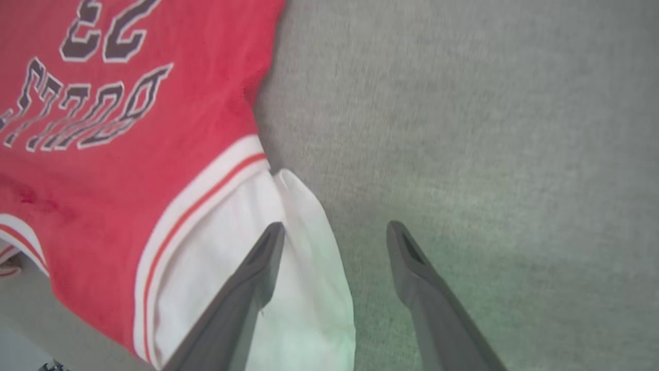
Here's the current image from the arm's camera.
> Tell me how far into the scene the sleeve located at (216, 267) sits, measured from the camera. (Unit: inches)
4.5 inches.
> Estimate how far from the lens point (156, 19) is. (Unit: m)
0.165 meters.
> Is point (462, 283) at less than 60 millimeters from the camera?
No.
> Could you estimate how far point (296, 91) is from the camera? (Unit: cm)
14.0 centimeters.
